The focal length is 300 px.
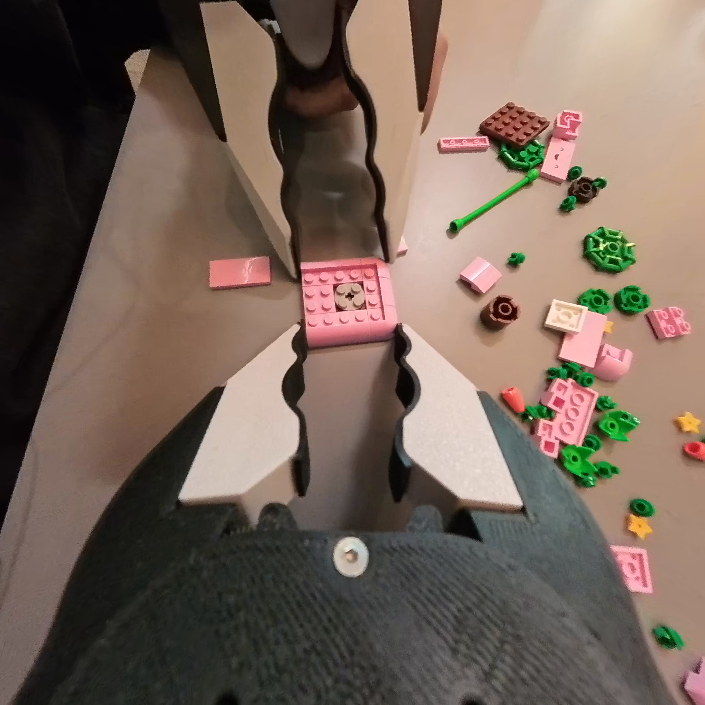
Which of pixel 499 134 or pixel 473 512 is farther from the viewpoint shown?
pixel 499 134

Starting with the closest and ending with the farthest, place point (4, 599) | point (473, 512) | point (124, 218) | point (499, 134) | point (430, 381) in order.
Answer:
1. point (473, 512)
2. point (430, 381)
3. point (4, 599)
4. point (124, 218)
5. point (499, 134)

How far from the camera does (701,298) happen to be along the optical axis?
0.560 ft

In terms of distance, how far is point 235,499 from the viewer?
0.062 meters

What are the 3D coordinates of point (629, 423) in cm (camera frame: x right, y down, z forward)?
(13.3, 3.4, 14.2)

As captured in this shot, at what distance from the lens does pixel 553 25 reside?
0.755 ft

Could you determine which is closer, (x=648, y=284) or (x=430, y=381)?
(x=430, y=381)

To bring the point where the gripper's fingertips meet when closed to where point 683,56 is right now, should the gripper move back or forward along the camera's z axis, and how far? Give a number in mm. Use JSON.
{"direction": "forward", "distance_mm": 73}

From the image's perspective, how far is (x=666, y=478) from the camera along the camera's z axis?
0.143m

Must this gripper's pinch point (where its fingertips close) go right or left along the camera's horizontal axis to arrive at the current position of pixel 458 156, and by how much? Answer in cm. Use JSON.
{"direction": "right", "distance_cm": 6.9}

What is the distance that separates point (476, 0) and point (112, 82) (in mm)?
280

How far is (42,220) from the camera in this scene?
146 millimetres

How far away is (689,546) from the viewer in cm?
13.5

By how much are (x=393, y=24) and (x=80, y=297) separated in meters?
0.190

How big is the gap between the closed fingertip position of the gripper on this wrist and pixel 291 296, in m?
0.038

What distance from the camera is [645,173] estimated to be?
0.637 ft

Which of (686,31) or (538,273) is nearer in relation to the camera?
(538,273)

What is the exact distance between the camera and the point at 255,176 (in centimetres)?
13.1

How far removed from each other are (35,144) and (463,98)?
255 mm

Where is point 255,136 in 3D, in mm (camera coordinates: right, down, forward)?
(-41, -91, 124)

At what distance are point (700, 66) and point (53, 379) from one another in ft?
1.560

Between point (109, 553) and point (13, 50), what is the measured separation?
235mm

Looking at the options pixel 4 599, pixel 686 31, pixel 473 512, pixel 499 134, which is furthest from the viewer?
pixel 686 31

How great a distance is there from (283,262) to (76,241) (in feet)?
0.376

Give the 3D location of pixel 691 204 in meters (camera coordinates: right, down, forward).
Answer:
(0.216, -0.094, 0.189)

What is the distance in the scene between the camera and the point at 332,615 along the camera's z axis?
43 mm

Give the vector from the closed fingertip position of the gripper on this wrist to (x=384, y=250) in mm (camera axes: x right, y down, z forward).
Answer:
(17, -40, 6)
